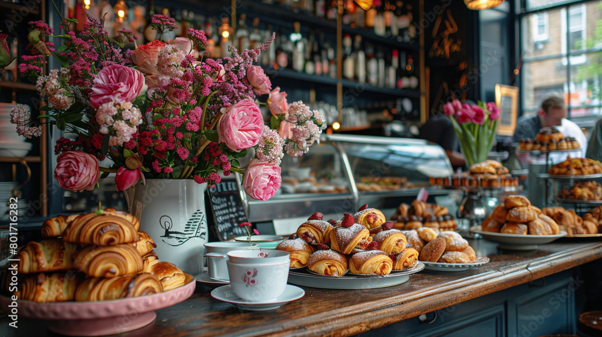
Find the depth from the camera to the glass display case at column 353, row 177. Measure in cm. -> Somewhere near 235.1 cm.
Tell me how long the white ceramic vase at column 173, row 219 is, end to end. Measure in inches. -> I'd put the white ceramic vase at column 173, row 219 at 8.0 in.
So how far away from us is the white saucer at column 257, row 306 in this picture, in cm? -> The white saucer at column 257, row 306 sits about 89.2 cm away.
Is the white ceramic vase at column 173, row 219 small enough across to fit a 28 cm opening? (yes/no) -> yes
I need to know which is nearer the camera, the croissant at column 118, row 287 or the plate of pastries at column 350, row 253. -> The croissant is the nearer one.
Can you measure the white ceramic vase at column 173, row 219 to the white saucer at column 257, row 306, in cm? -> approx 27.1 cm
